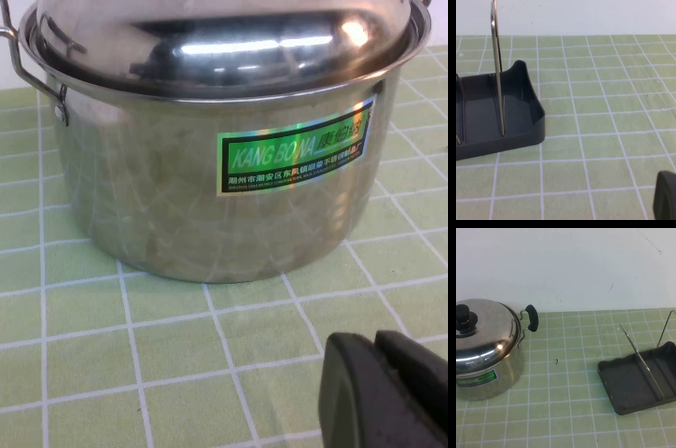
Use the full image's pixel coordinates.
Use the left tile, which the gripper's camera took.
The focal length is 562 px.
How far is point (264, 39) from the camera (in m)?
0.247
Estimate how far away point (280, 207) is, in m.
0.289
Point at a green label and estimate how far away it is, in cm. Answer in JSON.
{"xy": [291, 146], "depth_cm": 26.3}
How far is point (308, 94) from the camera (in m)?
0.239
